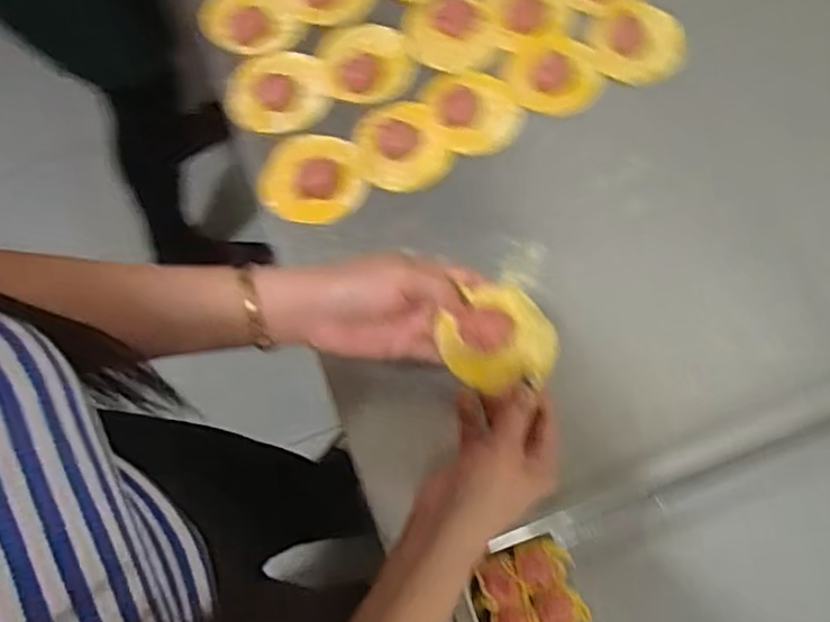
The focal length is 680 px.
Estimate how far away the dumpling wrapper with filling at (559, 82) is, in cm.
62.3
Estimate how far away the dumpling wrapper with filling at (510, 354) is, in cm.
44.9
